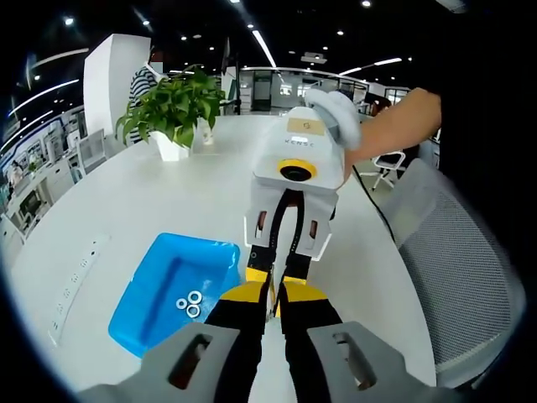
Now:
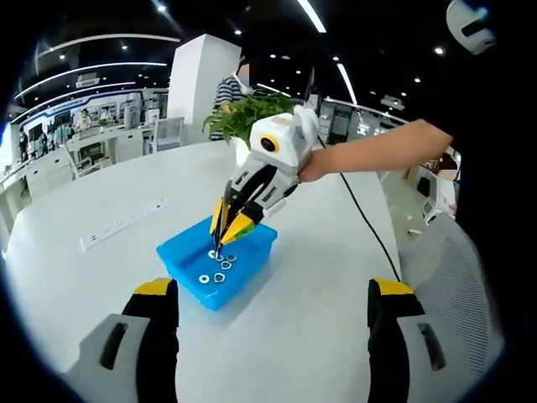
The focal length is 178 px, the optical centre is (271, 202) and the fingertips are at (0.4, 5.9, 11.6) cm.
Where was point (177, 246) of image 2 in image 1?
[129, 312]
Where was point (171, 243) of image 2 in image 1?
[121, 312]
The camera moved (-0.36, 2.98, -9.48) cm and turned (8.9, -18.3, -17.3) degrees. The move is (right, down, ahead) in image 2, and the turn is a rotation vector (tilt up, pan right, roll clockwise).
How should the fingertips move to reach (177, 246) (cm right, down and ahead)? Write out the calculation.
Match in image 1: (129, 312)
Lens distortion: too large to triangulate
Depth ≈ 25.0 cm
Right of the camera ≈ -15.2 cm
Down from the camera ≈ 7.1 cm
From the fingertips = (right, down, depth) − fingertips = (-15.2, 7.1, 25.0) − (0.4, 5.9, 11.6) = (-15.6, 1.2, 13.4) cm
Between the fingers? no
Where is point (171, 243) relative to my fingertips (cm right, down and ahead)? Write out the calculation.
Match in image 1: (121, 312)
Lens distortion: too large to triangulate
Depth ≈ 23.8 cm
Right of the camera ≈ -15.5 cm
Down from the camera ≈ 6.5 cm
From the fingertips = (right, down, depth) − fingertips = (-15.5, 6.5, 23.8) − (0.4, 5.9, 11.6) = (-15.9, 0.6, 12.2) cm
Between the fingers? no
